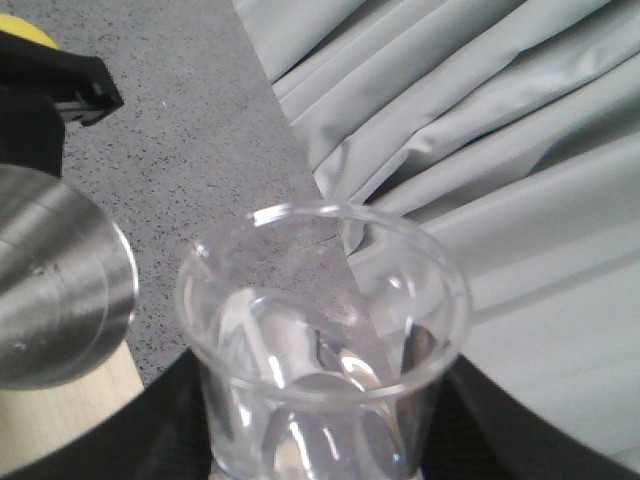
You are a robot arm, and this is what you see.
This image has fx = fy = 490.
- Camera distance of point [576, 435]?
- Approximately 476 mm.
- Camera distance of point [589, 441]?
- Approximately 473 mm.
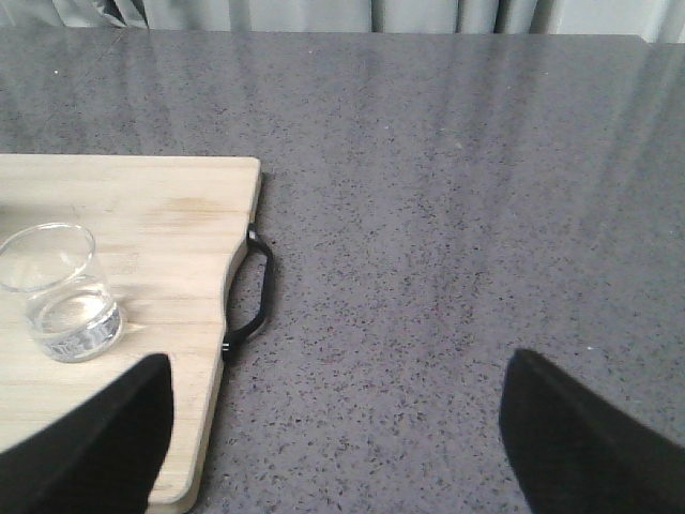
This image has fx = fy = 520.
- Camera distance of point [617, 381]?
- Approximately 299 mm.
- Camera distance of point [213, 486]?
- Approximately 252 mm.
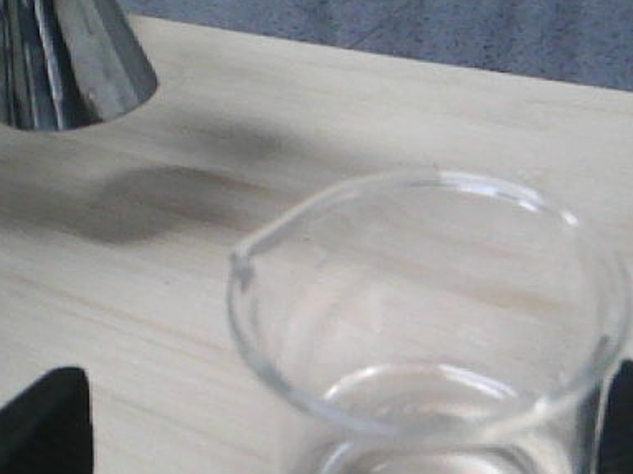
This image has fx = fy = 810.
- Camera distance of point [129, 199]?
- Approximately 237 mm.
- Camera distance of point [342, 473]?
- Approximately 148 mm.
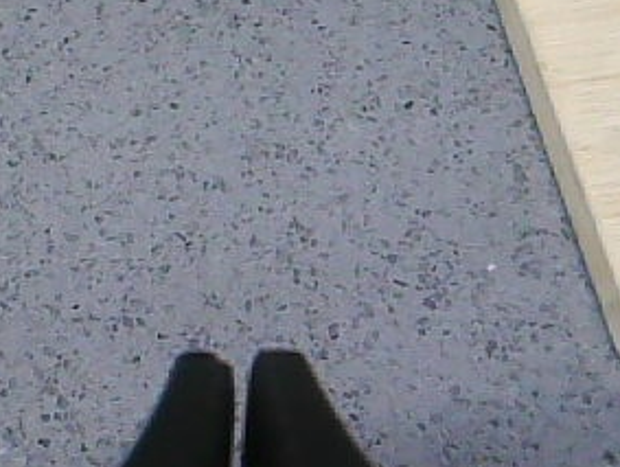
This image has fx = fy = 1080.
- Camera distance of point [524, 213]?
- Approximately 313 mm.
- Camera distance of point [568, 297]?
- Approximately 302 mm.
